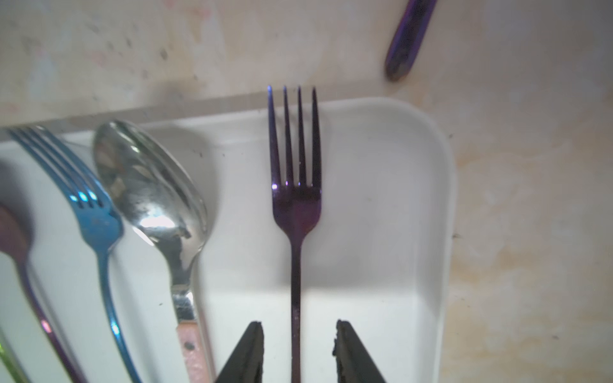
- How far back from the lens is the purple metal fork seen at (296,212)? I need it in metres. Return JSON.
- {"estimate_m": 0.101}
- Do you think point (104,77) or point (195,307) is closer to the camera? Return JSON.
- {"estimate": "point (104,77)"}
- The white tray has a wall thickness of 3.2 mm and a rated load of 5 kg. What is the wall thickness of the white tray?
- The wall thickness of the white tray is 3.2 mm.
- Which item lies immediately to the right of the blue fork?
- A silver spoon
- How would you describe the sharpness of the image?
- The image is somewhat soft and slightly blurred.
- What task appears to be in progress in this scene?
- Sorting cutlery with a gripper
